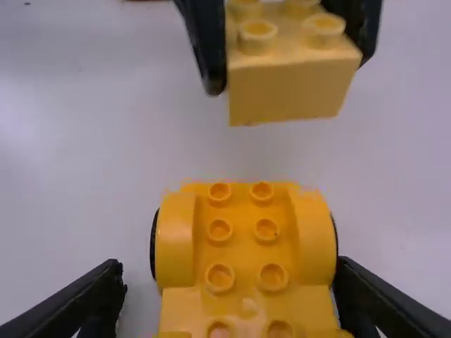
Operator: what in-plane offset gets the end effector aligned with the paler yellow block near column 293, row 63 in the wrist cam view
[centimetres] Round it.
Robot: Right: 1 cm, up: 7 cm.
Operator: How far away from the viewer does the paler yellow block near column 293, row 63 sit, in centimetres? Round it.
Robot: Approximately 6 cm.
